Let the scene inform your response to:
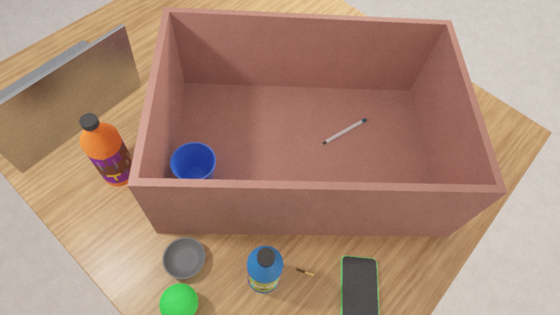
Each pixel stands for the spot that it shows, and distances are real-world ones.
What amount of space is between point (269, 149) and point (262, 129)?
5.6 centimetres

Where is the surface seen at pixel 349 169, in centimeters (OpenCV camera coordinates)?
(15.6, 2.6, 88.8)

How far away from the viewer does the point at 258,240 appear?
79.6 cm

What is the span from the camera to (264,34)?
33.28 inches

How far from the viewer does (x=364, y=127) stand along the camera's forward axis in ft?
3.108

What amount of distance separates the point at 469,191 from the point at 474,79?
1966mm

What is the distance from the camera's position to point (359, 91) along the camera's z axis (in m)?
1.002

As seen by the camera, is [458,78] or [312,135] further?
[312,135]

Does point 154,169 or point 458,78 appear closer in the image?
point 154,169

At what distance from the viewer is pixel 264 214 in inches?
27.83

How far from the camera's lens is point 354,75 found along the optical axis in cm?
96.2

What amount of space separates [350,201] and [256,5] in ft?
2.382

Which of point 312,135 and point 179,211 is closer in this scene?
point 179,211

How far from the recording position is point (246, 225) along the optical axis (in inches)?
29.79

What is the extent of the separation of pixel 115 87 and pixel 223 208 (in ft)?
1.390

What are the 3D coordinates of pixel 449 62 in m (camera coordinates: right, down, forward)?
(0.348, -0.195, 0.812)

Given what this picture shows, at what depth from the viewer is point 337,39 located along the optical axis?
2.816ft
